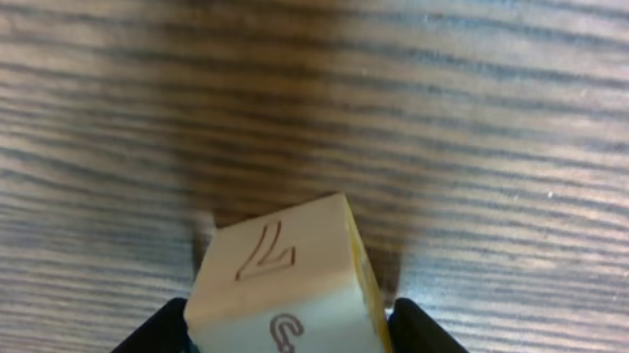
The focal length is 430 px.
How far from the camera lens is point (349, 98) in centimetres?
8.4

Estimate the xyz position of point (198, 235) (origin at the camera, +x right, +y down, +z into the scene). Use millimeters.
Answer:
(-27, 14, 97)

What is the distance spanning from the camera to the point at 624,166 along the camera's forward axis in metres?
0.090

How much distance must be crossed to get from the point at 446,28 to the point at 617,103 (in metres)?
0.037

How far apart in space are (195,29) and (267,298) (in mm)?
51

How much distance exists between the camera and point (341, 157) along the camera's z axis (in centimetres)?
8.9

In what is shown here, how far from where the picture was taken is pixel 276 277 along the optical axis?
7.5 cm

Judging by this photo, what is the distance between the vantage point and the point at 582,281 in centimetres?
10.2

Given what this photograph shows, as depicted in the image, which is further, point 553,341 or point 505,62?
point 553,341

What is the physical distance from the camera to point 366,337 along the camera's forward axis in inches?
2.93

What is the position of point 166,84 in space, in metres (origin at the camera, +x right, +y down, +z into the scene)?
(-0.030, -0.018, 0.083)

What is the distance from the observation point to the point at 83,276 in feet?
0.335

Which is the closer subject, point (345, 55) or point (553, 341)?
point (345, 55)

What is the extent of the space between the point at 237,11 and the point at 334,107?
0.085ft

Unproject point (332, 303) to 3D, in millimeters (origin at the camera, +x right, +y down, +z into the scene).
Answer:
(3, 21, 71)

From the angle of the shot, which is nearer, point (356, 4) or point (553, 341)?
point (356, 4)

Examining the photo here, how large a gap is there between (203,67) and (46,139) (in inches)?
1.54

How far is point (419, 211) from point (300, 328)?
0.038m

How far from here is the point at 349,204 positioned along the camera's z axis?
0.094 m

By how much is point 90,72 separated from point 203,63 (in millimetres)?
23

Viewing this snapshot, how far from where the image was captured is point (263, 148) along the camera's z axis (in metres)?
0.088
